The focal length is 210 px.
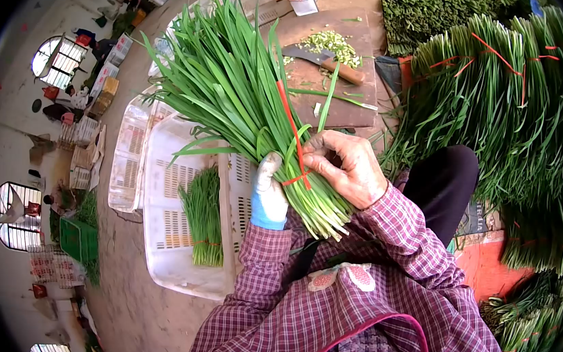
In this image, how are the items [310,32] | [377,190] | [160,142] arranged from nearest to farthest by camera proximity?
[377,190]
[310,32]
[160,142]

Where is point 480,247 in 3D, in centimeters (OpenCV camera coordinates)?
(75.5, 27.2, 48.8)

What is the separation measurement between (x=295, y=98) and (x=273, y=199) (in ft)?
0.933

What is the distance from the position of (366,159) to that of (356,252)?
24.5 centimetres

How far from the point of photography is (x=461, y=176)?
10.56 inches

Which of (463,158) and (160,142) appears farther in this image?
(160,142)

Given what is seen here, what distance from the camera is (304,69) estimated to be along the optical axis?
0.492 metres

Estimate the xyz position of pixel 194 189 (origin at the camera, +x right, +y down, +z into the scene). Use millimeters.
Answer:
(-424, 67, 963)

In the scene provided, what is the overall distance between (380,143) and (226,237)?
631 millimetres

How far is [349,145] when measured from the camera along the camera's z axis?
9.10 inches

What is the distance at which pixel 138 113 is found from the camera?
44.02 inches

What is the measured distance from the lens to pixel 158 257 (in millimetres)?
725

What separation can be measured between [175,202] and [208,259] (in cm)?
30.3

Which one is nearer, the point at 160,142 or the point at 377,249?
the point at 377,249

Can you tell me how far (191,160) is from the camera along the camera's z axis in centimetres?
103.0

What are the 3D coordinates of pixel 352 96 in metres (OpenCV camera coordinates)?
(0.156, -0.177, 0.421)

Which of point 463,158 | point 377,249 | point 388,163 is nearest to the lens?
point 463,158

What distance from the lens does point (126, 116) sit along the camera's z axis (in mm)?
1046

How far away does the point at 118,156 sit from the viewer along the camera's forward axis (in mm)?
1034

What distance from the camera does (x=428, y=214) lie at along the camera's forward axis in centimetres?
30.8

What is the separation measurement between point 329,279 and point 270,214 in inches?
5.25

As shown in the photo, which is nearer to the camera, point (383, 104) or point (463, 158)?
point (463, 158)

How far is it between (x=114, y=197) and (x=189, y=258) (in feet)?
2.164
